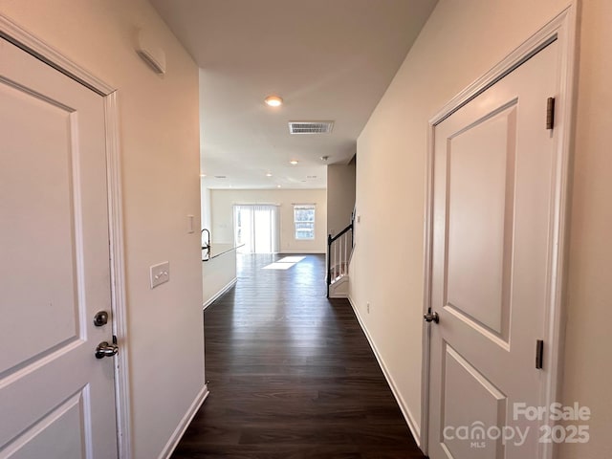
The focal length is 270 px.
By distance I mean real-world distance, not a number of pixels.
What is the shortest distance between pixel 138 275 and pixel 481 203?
162cm

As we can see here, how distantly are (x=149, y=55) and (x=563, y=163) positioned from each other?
5.84 ft

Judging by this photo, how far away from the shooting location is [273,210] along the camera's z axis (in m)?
10.7

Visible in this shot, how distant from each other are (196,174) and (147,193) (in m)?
0.62

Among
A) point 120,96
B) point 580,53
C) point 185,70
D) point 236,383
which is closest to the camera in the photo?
point 580,53

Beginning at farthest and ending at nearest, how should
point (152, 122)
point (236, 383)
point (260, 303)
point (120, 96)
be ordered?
point (260, 303)
point (236, 383)
point (152, 122)
point (120, 96)

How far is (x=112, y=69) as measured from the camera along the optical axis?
117 cm

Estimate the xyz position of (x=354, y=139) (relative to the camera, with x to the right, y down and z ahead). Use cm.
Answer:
(70, -131, 384)

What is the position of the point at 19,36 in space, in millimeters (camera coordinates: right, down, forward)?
(-854, -575, 792)

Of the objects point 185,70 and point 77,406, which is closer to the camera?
point 77,406

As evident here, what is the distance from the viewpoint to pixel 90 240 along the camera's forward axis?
41.9 inches

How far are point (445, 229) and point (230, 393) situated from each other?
2075mm

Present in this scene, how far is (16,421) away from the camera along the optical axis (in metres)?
0.82

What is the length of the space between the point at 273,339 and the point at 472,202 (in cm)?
271

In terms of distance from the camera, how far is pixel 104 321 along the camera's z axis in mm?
1132

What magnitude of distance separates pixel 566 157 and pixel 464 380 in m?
1.04

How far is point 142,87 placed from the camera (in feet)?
4.47

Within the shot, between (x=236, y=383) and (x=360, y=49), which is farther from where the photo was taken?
(x=236, y=383)

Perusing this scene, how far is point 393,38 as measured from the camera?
1.70 m

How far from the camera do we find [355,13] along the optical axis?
4.89ft

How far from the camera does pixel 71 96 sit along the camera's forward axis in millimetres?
976

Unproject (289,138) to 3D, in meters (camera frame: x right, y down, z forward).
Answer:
(-0.24, -1.28, 3.74)
